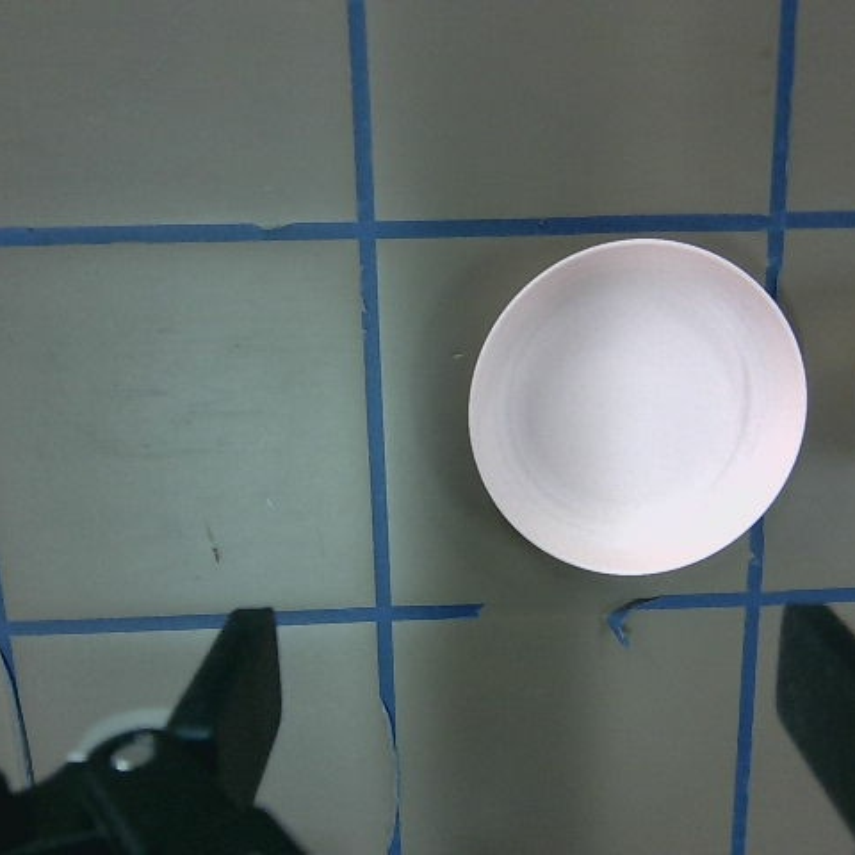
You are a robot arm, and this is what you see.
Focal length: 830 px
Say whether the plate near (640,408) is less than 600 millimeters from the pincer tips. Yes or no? Yes
